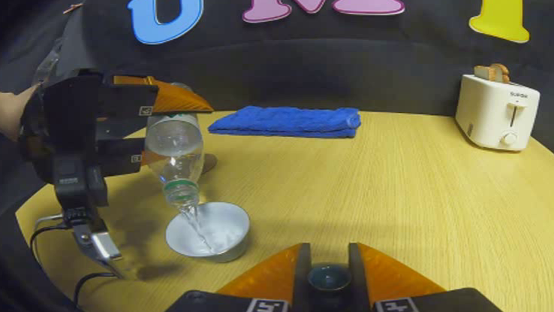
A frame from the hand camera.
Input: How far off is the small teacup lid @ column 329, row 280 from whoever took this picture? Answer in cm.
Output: 10.4 centimetres
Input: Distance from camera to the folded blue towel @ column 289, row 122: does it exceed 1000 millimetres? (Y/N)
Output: N
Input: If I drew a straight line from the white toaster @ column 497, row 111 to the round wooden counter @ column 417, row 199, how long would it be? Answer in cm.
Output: 27.8 centimetres
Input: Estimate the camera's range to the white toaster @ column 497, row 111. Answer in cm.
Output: 32.0 centimetres
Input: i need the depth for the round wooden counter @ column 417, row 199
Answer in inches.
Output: 11.3 inches
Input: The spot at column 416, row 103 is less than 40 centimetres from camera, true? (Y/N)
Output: N
